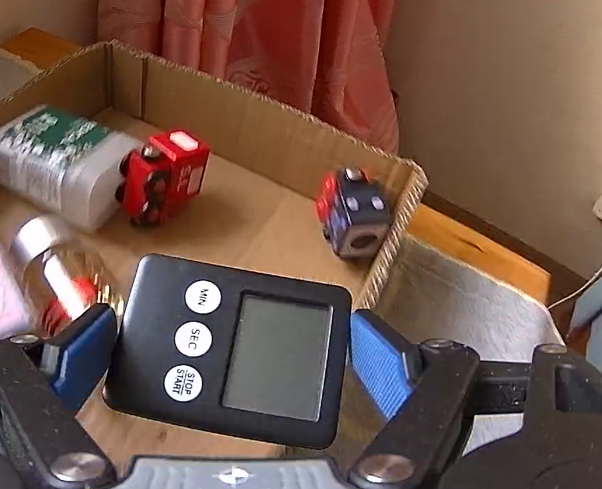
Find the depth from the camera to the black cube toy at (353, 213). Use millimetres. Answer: 295mm.
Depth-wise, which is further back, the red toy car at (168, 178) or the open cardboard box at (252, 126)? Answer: The open cardboard box.
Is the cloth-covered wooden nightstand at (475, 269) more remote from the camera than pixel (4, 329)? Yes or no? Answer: Yes.
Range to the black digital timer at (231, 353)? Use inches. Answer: 5.2in.
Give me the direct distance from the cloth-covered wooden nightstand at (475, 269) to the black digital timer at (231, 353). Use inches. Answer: 11.1in.
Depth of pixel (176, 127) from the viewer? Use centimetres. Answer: 37.0cm.
